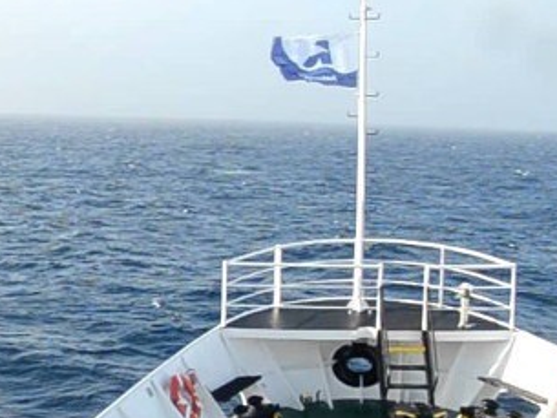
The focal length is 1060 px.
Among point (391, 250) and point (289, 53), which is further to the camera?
point (391, 250)

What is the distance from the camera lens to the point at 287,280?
42.7 meters

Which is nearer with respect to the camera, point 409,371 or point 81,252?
point 409,371

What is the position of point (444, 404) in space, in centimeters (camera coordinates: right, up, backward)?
(257, -303, -1648)

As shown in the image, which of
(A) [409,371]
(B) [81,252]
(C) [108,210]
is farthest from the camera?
(C) [108,210]

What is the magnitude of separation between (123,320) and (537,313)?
15.8m

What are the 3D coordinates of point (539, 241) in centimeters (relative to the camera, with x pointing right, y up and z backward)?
(1538, -197, -6360)

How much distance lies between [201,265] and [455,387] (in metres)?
34.8

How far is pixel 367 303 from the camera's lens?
18.5m

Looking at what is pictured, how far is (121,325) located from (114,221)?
1297 inches

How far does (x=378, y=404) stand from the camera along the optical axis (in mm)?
16328

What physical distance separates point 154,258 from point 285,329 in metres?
37.4

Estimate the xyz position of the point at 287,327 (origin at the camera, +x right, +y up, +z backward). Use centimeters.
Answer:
(14, -180, -1604)

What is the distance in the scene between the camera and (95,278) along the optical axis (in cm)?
4647

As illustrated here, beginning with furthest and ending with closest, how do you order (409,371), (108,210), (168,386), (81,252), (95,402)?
(108,210), (81,252), (95,402), (409,371), (168,386)

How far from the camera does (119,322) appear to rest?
3712 centimetres

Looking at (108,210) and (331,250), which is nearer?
(331,250)

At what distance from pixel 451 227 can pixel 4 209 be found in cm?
3159

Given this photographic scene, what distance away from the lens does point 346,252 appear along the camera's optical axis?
191 ft

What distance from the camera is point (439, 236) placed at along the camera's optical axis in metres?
63.3

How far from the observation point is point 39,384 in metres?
28.4

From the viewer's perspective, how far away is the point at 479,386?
16.6 meters

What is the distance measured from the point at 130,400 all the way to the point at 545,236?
56.9 m
